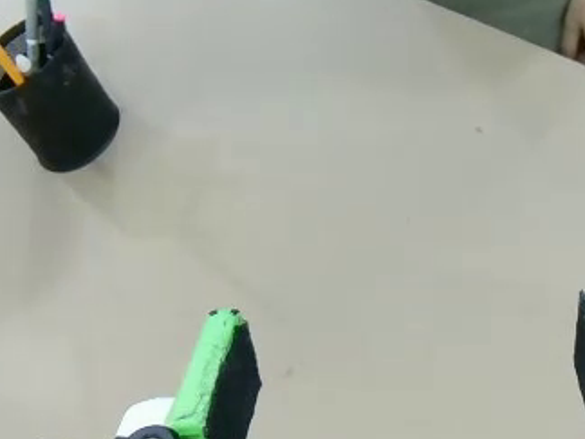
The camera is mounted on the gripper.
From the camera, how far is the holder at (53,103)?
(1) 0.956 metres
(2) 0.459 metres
(2)
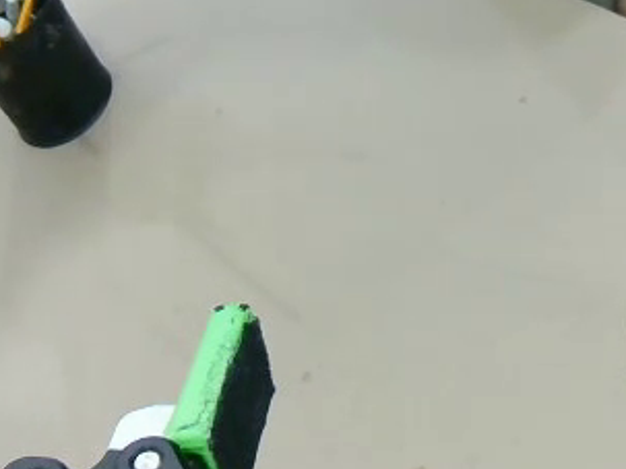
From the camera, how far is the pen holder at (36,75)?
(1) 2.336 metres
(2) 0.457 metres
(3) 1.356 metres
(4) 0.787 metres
(2)
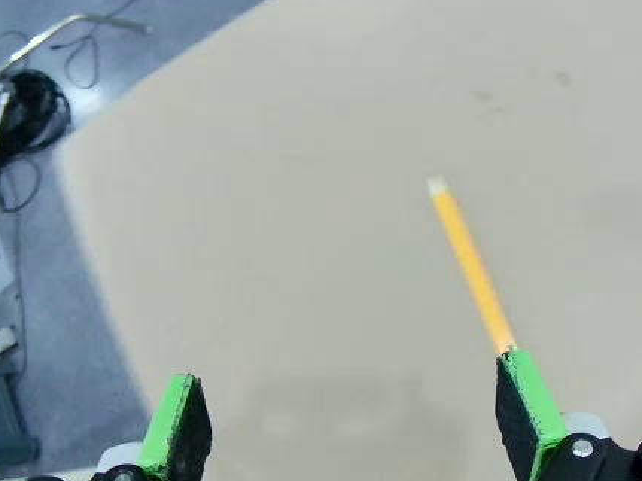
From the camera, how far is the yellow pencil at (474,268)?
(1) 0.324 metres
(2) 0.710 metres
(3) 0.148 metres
(1)
